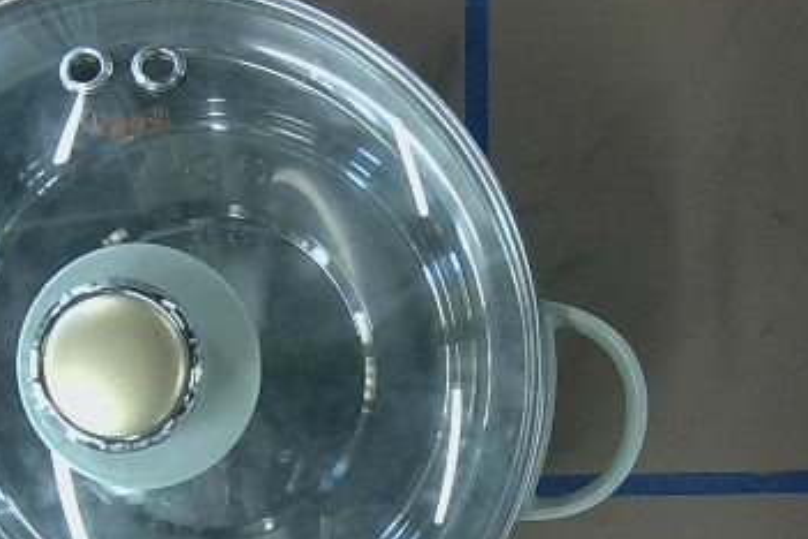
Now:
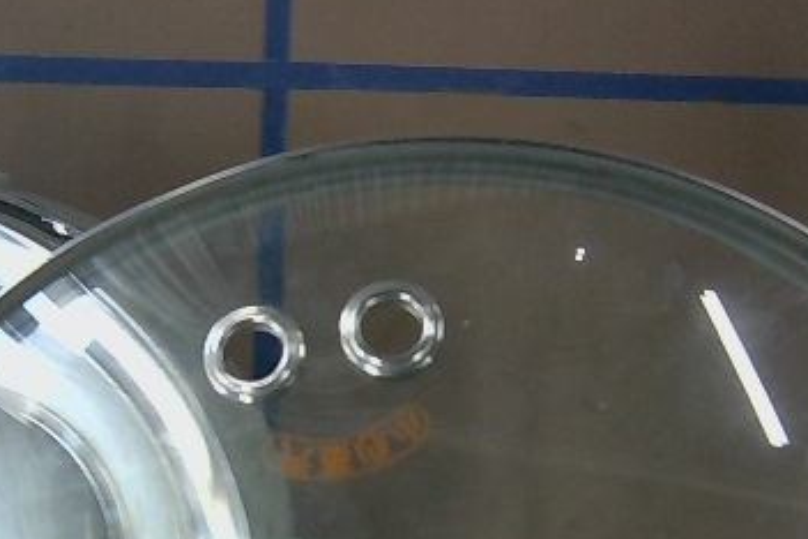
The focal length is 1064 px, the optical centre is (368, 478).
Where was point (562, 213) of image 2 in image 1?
out of view
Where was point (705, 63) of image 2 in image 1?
out of view
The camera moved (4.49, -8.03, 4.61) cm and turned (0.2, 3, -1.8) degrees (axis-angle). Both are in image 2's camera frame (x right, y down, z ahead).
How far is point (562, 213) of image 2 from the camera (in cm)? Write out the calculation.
Match in image 1: out of view, so can't triangulate
Estimated depth ≈ 19.3 cm
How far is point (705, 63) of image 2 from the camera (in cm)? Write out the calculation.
Match in image 1: out of view, so can't triangulate
Estimated depth ≈ 40.7 cm
